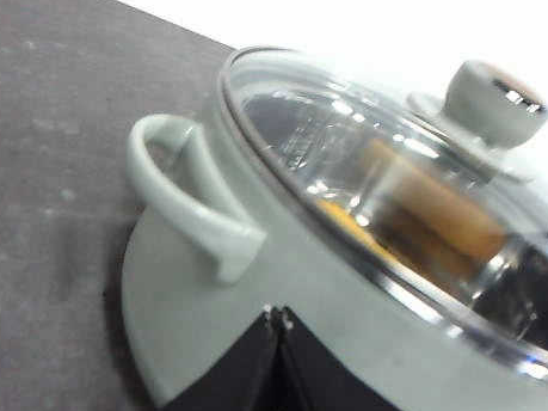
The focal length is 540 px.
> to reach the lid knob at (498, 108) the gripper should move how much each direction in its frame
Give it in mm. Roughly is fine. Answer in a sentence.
Relative to the gripper's fingertips, the lid knob at (498, 108) is positioned 94 mm to the right, 33 mm up and 119 mm forward.
